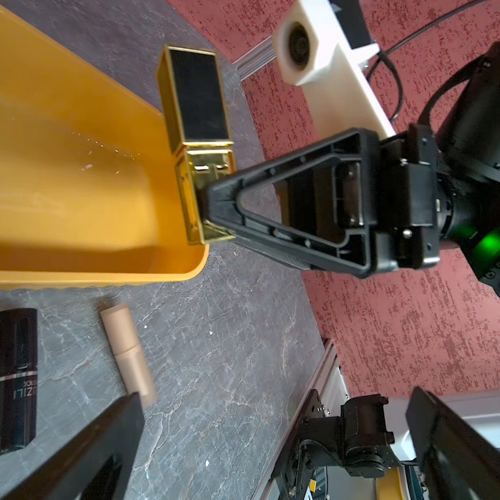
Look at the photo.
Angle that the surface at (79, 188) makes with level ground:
2 deg
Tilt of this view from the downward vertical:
62 deg
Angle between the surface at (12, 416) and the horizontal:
26 deg
